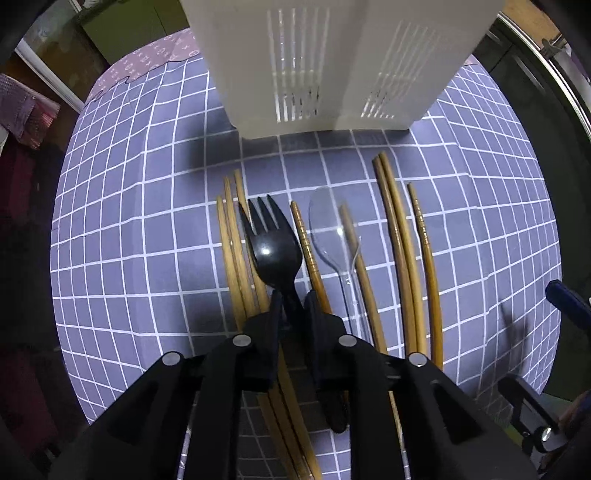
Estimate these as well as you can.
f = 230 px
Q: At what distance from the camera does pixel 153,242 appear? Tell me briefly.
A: Its depth is about 13.5 cm.
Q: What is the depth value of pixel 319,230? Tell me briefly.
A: Maybe 13.5 cm.
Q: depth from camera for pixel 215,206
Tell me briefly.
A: Pixel 215,206 sits about 13.8 cm away.
